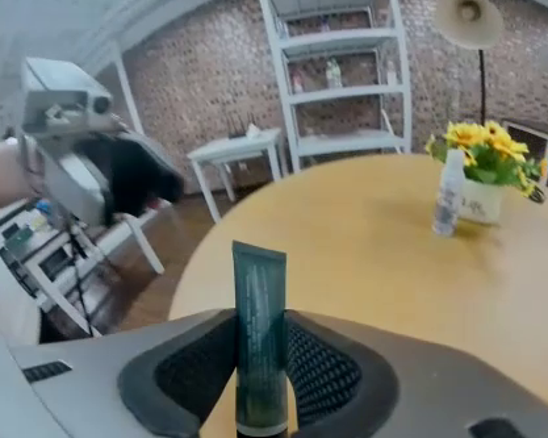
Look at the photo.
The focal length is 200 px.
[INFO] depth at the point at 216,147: 1.77 m
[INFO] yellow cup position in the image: can't see any yellow cup
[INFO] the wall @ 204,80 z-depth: 1.98 m
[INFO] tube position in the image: 262,317
